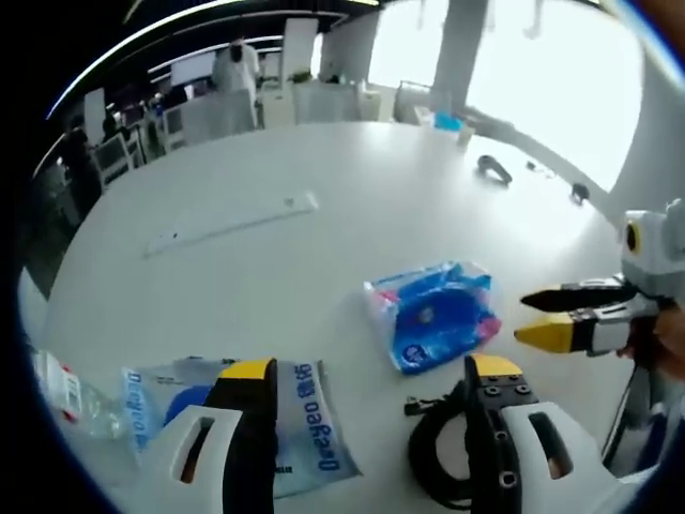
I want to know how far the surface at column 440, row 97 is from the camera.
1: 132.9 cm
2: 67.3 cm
1
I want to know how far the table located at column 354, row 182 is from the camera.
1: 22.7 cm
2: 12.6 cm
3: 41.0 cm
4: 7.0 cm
3
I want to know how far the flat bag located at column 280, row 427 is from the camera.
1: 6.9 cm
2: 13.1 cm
2
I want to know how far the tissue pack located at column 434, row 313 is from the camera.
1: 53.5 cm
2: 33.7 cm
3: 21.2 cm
3
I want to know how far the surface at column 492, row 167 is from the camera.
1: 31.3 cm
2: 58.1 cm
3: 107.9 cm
2
